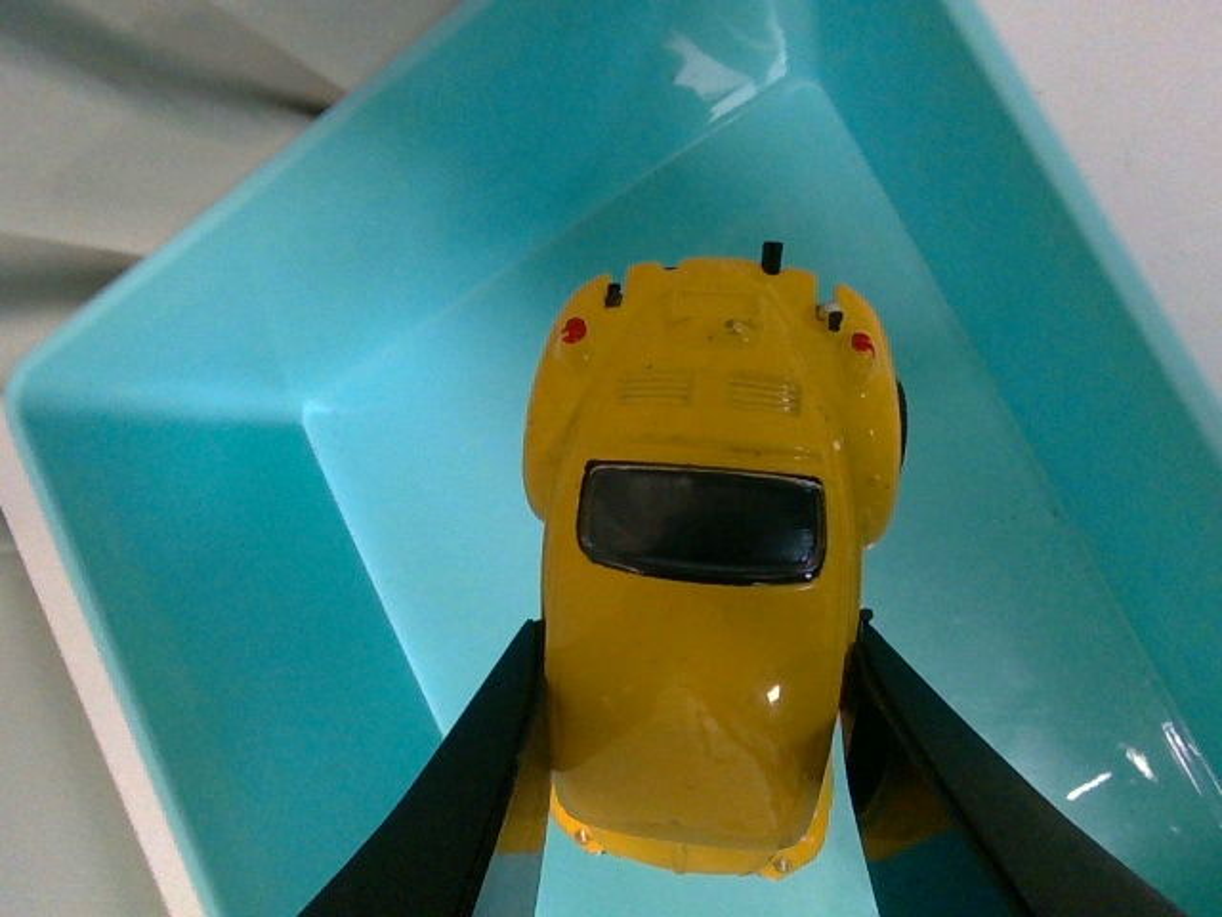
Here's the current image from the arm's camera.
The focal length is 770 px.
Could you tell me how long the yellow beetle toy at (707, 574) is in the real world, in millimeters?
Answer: 73 mm
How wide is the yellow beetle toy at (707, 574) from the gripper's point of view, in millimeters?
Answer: 35 mm
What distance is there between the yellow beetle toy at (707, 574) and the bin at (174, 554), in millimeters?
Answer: 191 mm
